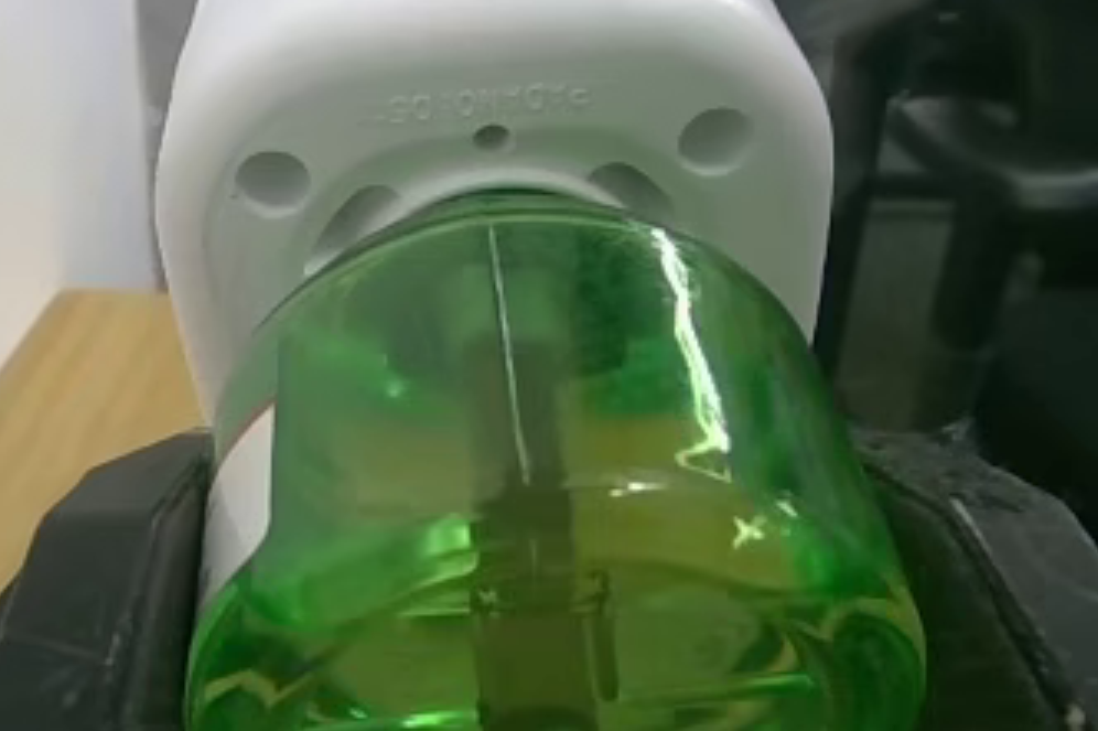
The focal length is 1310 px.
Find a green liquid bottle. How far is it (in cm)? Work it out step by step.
Location: (560, 643)
Edges: (208, 525), (909, 599)
Span in the image = √((909 − 208)² + (599 − 525)²) = 705 px
Actual span ≈ 3.9 cm
Depth = focal length × actual span / span in the image = 1310 × 3.9 / 705 = 7.2 cm
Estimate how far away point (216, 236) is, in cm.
9.7
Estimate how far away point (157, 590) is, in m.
0.070
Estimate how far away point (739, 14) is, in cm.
9.0
